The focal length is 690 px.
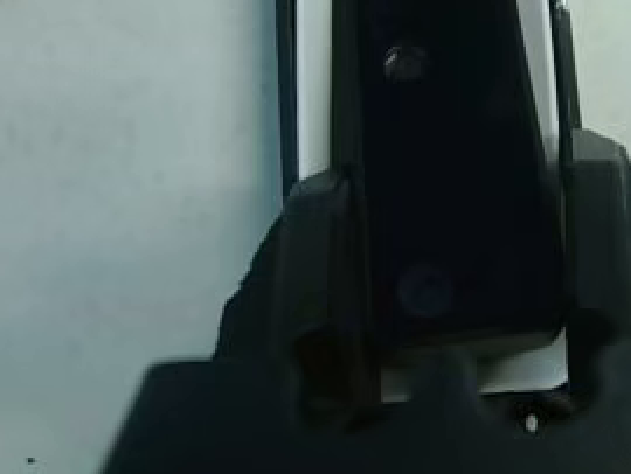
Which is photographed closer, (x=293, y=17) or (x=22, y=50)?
(x=293, y=17)

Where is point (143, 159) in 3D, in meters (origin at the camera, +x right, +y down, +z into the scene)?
(-0.030, -0.014, 0.131)

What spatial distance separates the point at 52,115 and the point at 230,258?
0.131ft

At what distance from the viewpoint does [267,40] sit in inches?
5.18

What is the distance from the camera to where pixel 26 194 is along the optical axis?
0.132 m

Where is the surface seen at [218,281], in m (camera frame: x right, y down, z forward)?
(-0.016, 0.008, 0.129)

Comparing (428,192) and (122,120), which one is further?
(122,120)

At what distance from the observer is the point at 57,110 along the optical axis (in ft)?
0.437

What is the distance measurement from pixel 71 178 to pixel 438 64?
0.225 feet

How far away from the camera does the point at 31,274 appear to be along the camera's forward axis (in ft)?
0.430

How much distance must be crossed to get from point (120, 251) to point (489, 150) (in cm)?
6.8

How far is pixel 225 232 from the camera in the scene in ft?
0.424

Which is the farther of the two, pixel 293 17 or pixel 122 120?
pixel 122 120

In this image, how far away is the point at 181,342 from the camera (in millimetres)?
128

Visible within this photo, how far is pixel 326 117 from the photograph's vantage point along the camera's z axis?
0.109 meters

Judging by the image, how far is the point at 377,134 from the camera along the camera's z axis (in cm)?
10.2

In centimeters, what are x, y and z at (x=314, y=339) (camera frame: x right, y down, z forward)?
(0.0, 1.1, 8.0)

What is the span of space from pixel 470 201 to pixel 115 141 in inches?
2.66

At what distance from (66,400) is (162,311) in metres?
0.021

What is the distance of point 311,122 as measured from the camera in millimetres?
108
